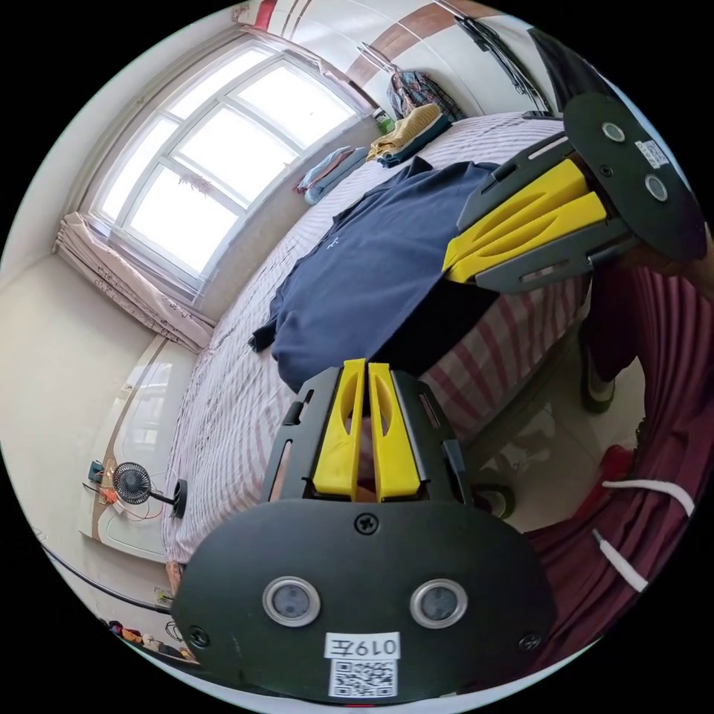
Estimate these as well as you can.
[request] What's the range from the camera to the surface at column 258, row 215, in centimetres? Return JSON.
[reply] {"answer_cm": 141.0}
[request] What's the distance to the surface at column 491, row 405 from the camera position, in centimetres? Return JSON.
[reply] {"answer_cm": 27.5}
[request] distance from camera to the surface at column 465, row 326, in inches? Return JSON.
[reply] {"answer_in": 7.1}
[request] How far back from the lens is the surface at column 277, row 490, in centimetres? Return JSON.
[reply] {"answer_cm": 6.2}
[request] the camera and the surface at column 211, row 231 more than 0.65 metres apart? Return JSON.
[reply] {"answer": true}
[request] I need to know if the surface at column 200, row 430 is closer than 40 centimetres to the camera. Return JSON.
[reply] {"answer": false}
